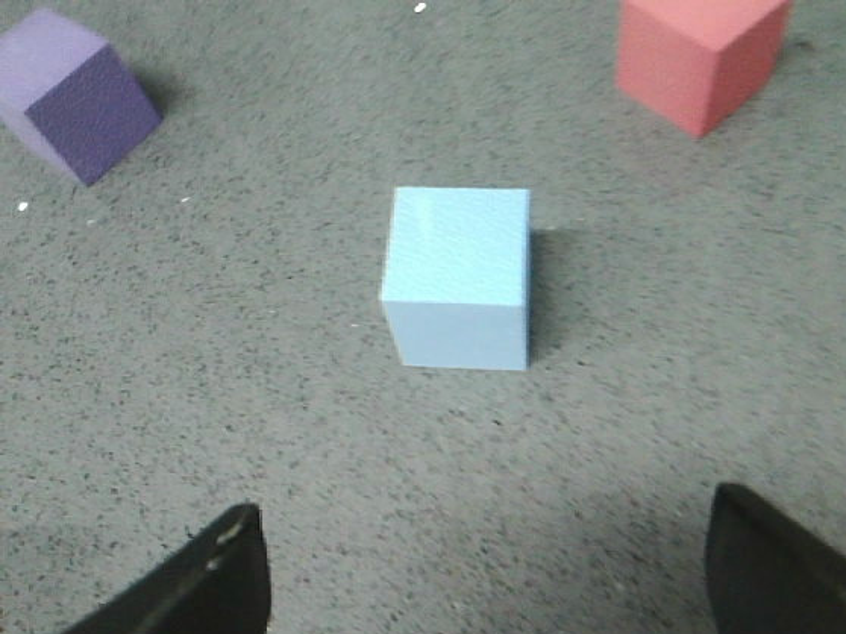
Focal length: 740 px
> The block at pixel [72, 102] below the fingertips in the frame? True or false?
False.
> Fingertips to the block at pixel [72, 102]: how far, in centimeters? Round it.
39
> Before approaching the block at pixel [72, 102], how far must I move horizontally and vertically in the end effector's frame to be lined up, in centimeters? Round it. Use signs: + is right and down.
[-22, -5]
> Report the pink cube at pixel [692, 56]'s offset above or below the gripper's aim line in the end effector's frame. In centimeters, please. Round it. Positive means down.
-7
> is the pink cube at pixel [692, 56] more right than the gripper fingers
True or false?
True.
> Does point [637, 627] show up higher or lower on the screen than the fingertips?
Lower.
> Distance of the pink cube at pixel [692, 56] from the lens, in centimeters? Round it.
38
